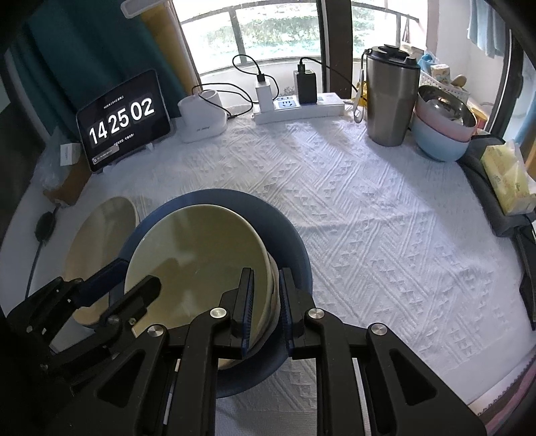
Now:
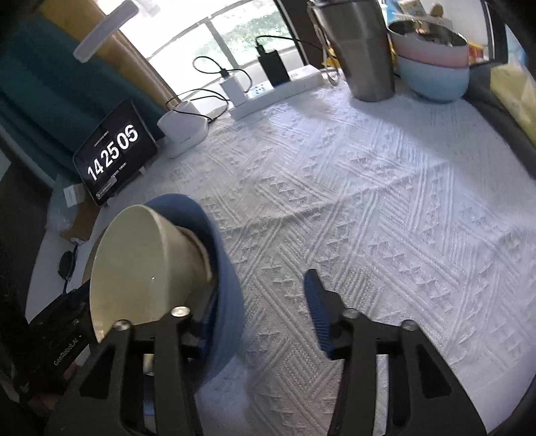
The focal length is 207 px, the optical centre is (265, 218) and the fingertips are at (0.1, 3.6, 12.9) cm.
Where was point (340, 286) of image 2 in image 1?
[349, 286]
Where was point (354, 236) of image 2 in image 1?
[361, 252]
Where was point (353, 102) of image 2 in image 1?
[368, 142]
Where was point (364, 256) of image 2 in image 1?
[367, 267]
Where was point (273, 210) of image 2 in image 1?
[298, 219]
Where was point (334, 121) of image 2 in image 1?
[351, 154]
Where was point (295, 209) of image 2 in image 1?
[317, 222]
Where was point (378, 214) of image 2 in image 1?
[378, 238]
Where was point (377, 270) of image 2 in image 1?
[375, 278]
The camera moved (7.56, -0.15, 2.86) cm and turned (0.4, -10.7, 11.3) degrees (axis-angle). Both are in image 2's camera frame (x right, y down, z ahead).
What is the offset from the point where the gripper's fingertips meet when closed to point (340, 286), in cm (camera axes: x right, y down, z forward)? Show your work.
Same point in image 1: (349, 286)
Lens distortion: too large to triangulate
Depth: about 14.0 cm
Right of the camera: about 5.6 cm
Down from the camera: about 5.0 cm
Offset = (right, down, depth) - fingertips = (5.6, 5.0, 14.0) - (0.1, 3.6, 12.9) = (5.5, 1.4, 1.1) cm
Between the fingers? no
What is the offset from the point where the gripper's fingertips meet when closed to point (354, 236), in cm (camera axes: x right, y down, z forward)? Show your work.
Same point in image 1: (361, 252)
Lens distortion: too large to triangulate
Depth: about 15.5 cm
Right of the camera: about 7.2 cm
Down from the camera: about 1.4 cm
Offset = (right, down, depth) - fingertips = (7.2, 1.4, 15.5) - (0.1, 3.6, 12.9) = (7.1, -2.2, 2.6) cm
Between the fingers? no
